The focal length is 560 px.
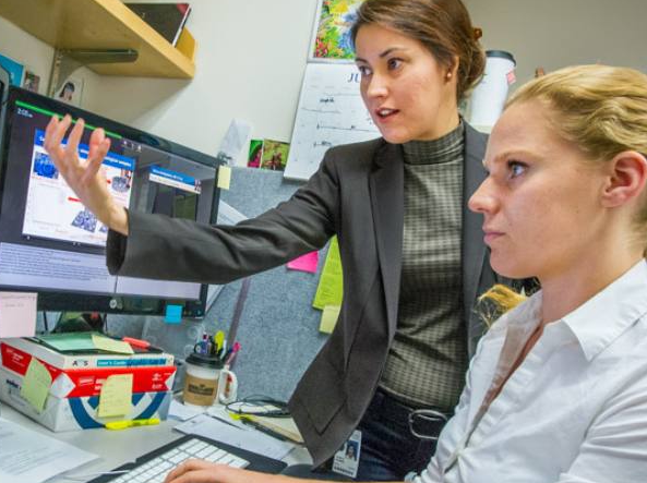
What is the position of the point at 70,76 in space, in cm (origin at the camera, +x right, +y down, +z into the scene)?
(-69, -45, 150)

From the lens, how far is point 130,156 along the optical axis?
105cm

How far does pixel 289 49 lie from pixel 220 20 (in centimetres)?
23

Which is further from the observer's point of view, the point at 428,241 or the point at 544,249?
the point at 428,241

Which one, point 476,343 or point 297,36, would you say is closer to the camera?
point 476,343

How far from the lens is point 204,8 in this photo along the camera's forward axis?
62.6 inches

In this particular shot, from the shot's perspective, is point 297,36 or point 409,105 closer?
point 409,105

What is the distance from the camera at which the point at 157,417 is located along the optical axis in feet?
3.23

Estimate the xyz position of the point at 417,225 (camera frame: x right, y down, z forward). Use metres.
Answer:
(0.17, -0.03, 1.06)

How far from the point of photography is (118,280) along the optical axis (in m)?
1.06

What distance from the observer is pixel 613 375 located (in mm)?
543

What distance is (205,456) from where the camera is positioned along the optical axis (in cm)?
81

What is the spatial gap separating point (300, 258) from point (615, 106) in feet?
2.76

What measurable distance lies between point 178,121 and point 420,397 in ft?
3.32

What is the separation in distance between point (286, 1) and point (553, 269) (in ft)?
3.80

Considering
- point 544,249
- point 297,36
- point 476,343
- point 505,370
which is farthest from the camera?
point 297,36

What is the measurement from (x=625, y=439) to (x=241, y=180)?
3.63 feet

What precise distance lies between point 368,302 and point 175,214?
0.47m

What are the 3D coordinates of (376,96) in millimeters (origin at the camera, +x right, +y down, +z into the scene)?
(89, -250, 1001)

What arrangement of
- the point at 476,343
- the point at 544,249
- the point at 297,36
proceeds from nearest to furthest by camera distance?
the point at 544,249 < the point at 476,343 < the point at 297,36

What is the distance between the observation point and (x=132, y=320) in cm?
135

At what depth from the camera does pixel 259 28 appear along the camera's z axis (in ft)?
5.05

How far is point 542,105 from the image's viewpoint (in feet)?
2.11
